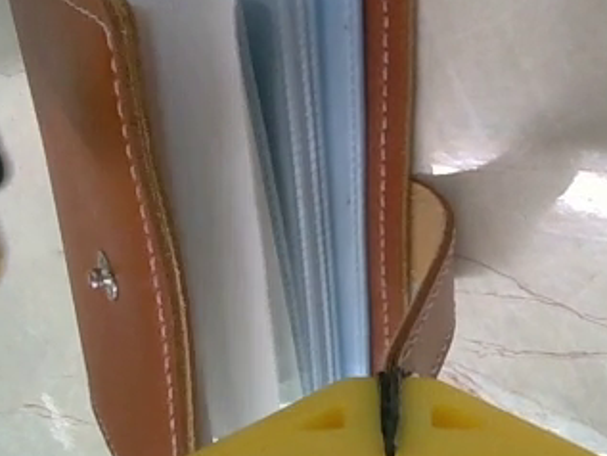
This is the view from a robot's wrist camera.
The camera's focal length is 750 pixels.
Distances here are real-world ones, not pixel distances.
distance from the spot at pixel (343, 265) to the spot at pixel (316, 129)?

0.025 meters

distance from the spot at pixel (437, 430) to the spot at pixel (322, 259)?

0.056 meters

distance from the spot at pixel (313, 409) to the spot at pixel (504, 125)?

0.060 meters

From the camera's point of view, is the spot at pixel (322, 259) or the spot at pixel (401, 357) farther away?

the spot at pixel (322, 259)

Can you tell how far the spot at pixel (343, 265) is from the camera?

0.133 meters

